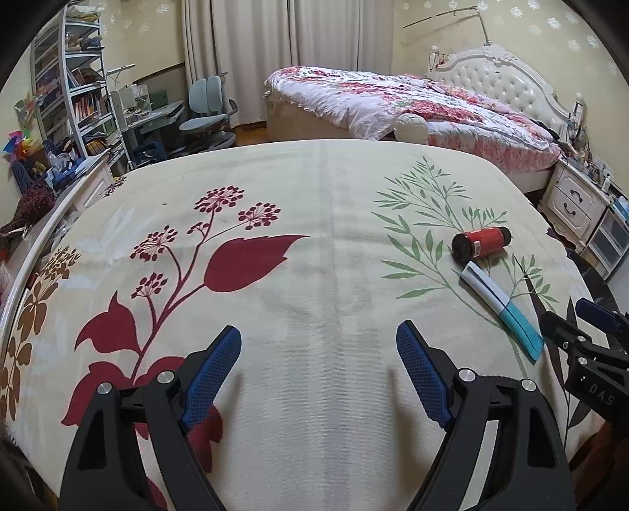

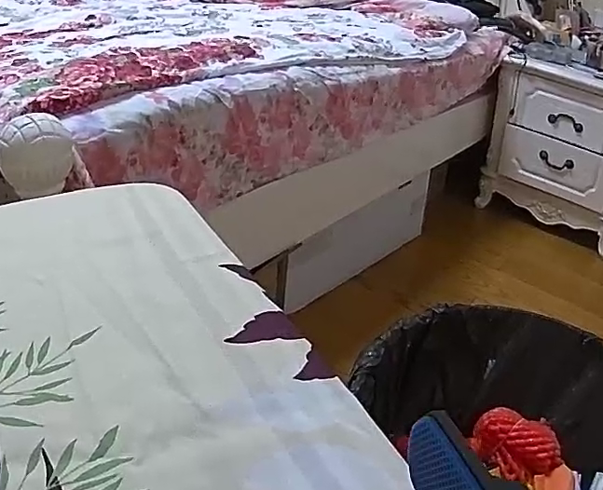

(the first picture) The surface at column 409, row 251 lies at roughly 18 cm from the camera.
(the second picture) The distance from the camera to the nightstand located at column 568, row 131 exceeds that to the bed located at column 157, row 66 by 85 cm.
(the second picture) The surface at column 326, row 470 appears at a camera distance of 24 cm.
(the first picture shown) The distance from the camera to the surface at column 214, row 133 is 205 cm.
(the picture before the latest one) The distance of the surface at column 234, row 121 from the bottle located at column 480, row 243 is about 290 cm.
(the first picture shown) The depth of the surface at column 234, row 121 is 231 cm.
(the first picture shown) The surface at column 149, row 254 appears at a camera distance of 19 cm.
